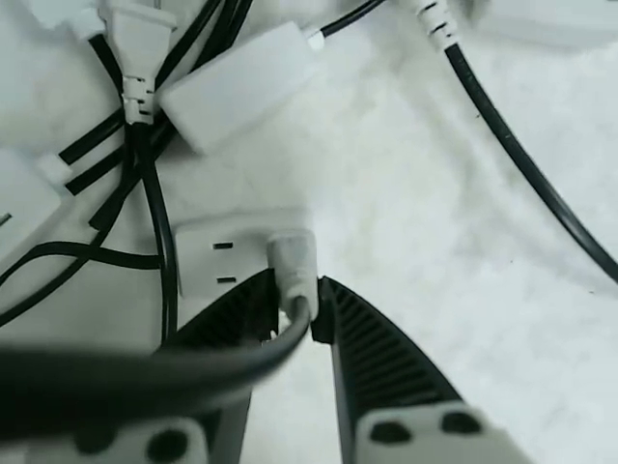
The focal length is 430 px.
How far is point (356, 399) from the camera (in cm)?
8.6
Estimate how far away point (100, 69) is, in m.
0.161
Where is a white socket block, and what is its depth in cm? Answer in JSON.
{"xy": [233, 91], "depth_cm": 13.2}
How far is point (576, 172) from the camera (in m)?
0.162
